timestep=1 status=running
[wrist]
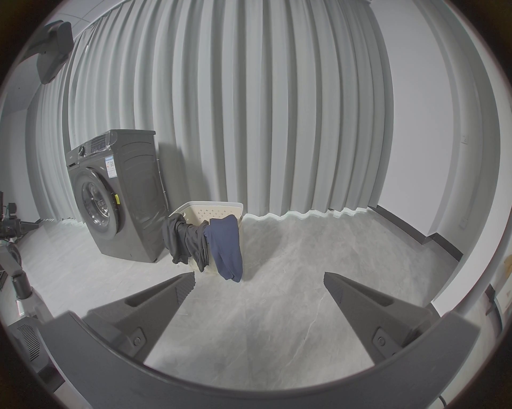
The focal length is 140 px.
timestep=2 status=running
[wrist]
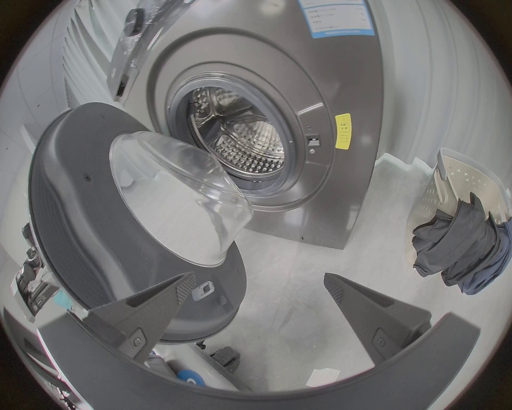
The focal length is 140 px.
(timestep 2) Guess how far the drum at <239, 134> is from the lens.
~568mm
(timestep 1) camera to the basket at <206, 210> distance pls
~836mm
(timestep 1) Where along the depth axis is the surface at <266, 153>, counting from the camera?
~1093mm
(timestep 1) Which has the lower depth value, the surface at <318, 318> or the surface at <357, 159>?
the surface at <318, 318>
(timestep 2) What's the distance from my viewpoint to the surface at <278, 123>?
~190mm
